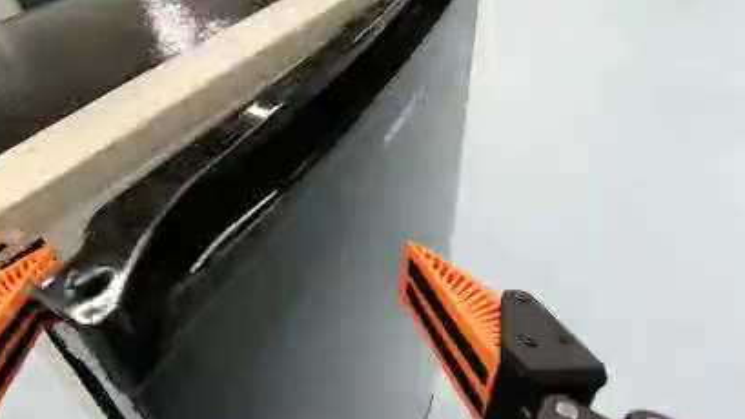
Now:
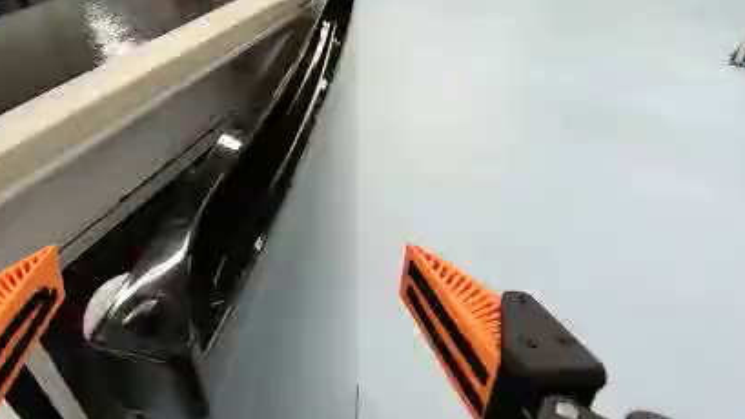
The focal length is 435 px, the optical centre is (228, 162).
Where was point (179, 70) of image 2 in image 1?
[289, 48]
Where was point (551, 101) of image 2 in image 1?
[655, 85]
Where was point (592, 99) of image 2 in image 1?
[705, 84]
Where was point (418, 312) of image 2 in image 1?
on the gripper
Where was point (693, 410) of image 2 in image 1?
out of view
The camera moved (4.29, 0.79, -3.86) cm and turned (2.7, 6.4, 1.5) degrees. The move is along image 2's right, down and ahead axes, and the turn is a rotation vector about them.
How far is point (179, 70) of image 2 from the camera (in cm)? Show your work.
In image 1: (289, 48)
Lens distortion: small
Without the rotation = (289, 48) rotated by (-2.7, -6.4, -1.5) degrees = (237, 70)
Parallax in x = 237 - 179 = 58 px
Pixels from centre = 237 - 228 = 9 px
Depth = (focal length * move right - pixels from centre * move ahead) / parallax = (435 * 4.29 - 9 * (-3.86)) / 58 = (1866.15 - (-34.74)) / 58 = 1900.89 / 58 = 32.8 cm
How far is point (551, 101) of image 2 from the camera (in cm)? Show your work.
In image 1: (655, 85)
Lens distortion: too large to triangulate
Depth by eye ≈ 169.9 cm
